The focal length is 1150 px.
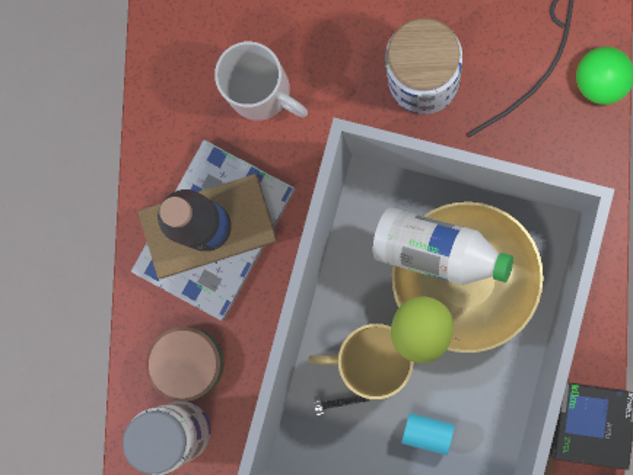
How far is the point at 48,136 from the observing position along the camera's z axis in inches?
93.15

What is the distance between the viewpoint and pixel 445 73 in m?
1.23

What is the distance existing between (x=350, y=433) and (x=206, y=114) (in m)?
0.41

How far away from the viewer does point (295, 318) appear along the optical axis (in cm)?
122.4

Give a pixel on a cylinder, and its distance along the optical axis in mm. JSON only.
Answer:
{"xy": [428, 433], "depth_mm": 1294}

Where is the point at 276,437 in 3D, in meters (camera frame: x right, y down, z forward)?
(-0.046, 0.233, 1.345)

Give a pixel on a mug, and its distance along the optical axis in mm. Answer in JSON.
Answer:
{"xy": [369, 363], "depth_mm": 1338}

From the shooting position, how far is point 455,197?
134.8 centimetres

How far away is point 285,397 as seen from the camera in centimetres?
132.7

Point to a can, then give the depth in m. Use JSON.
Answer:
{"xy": [184, 363], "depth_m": 1.330}

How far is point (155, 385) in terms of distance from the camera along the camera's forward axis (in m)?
1.33

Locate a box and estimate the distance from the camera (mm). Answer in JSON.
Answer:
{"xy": [595, 426], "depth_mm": 1241}

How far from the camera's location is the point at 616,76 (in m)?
1.28

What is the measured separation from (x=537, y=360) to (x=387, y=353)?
17.5cm

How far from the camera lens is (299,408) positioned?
4.415 ft

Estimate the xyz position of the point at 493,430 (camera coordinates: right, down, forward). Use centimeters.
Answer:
(20.5, 22.4, 132.3)
